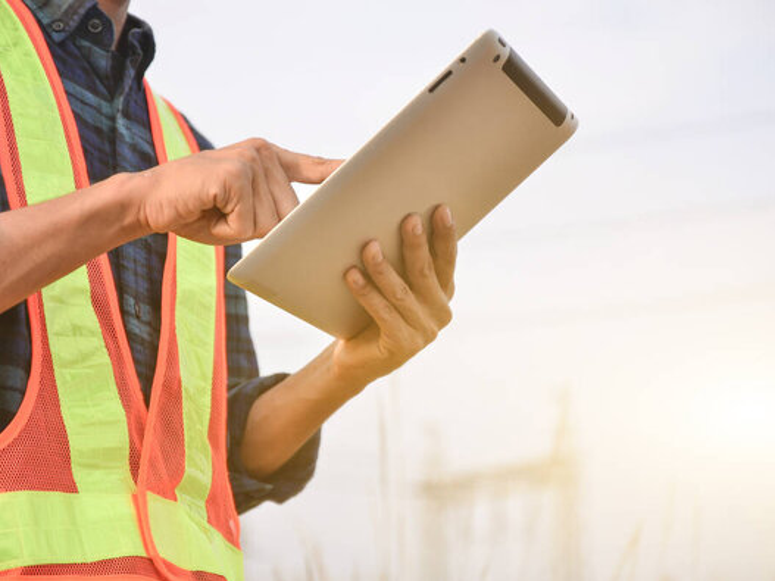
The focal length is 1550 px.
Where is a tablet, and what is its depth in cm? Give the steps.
Position in the image: (408, 178)
Edges: (266, 299), (537, 78)
Span in the image = sqrt((537 - 266)^2 + (299 - 78)^2) = 350 px
Actual span: about 23.0 cm
Depth = focal length * actual span / span in the image = 1550 * 23.0 / 350 = 101.9 cm
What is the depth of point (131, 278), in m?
1.117
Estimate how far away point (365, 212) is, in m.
1.018
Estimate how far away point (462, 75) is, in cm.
99.2
